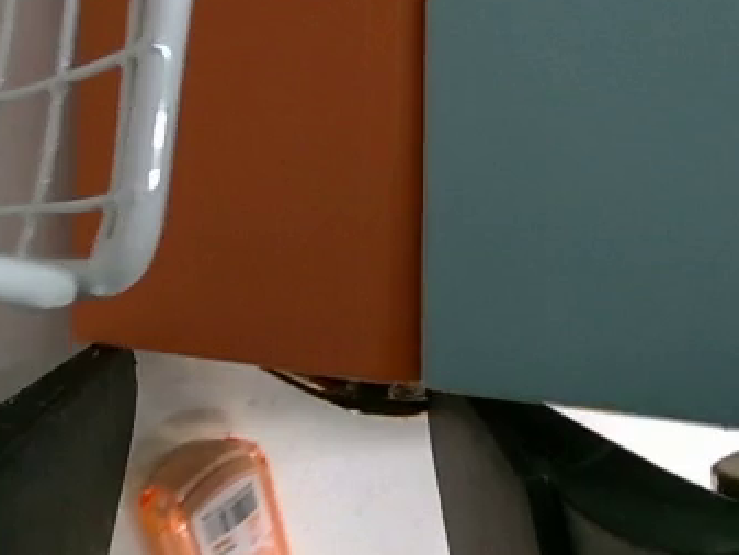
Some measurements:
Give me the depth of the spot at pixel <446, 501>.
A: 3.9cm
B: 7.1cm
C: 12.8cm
C
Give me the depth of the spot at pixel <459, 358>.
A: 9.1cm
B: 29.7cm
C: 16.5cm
A
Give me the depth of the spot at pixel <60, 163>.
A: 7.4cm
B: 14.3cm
B
